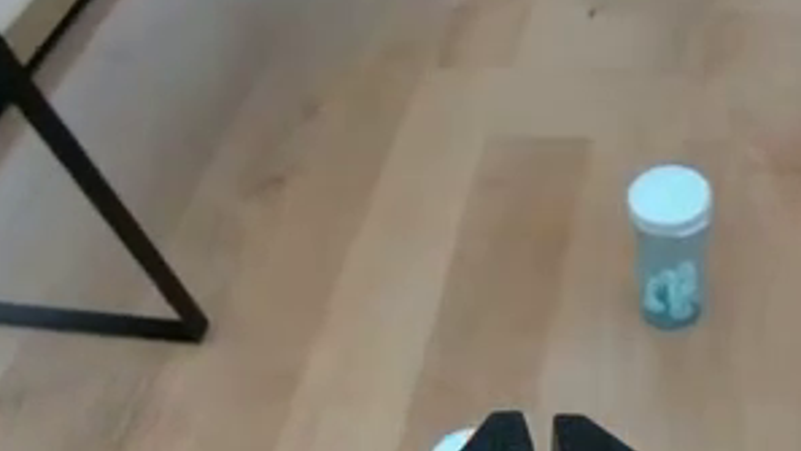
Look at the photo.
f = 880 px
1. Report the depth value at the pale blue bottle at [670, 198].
28.2 cm
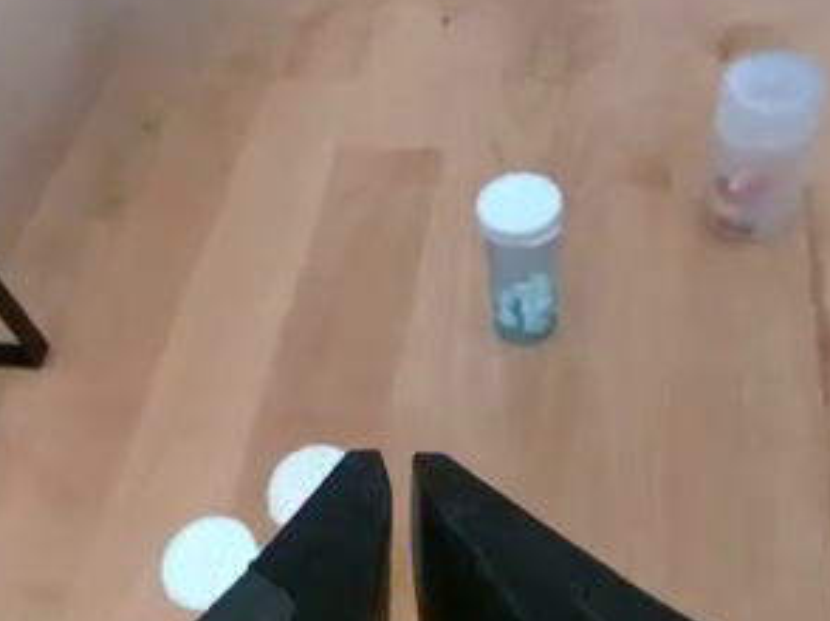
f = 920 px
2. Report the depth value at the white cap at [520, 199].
28.6 cm
